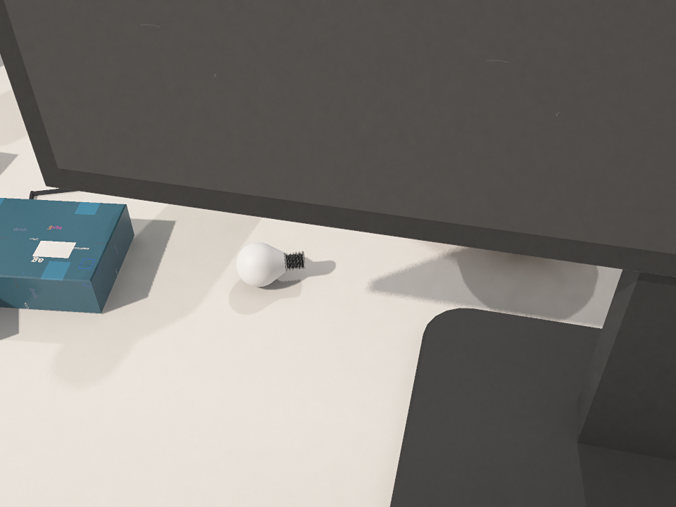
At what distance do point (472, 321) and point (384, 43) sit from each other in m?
0.223

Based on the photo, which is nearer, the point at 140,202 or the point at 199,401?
the point at 199,401

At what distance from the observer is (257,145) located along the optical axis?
0.904ft

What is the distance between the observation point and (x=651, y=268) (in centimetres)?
27.4

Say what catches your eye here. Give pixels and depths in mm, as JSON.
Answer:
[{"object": "bulb", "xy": [265, 263], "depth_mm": 443}]

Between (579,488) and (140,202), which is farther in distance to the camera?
(140,202)

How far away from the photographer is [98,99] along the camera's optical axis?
0.278m

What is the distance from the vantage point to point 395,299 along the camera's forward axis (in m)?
0.451

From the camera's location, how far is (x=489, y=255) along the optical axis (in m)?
0.479

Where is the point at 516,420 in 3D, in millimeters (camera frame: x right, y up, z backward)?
(89, -83, -377)

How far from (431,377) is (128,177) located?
0.189 m

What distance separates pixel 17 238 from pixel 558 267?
1.076 ft

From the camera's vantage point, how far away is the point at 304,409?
0.395 metres

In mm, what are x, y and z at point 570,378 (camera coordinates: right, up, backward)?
(121, -65, -396)

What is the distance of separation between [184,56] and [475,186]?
109mm

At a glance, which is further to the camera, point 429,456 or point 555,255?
point 429,456

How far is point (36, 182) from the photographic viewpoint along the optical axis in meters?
0.537

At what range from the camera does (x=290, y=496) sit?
1.179ft
